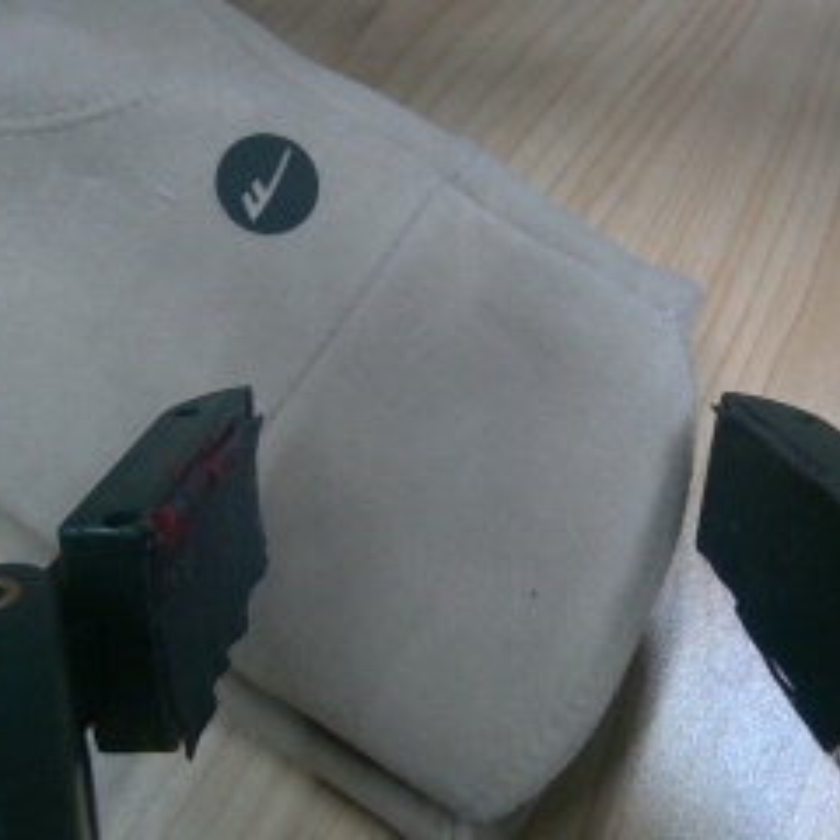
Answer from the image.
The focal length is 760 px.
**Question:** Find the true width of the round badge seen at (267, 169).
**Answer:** 1.5 centimetres

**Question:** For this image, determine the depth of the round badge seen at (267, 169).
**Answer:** 11.4 centimetres

